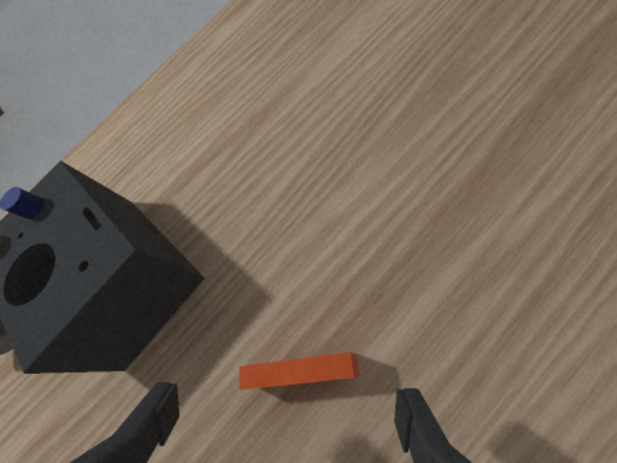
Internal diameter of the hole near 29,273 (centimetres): 3.8
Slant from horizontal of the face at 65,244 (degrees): 0
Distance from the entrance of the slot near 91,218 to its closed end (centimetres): 0.6
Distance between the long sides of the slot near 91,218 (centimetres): 0.5
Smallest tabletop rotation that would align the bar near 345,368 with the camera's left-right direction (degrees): 6
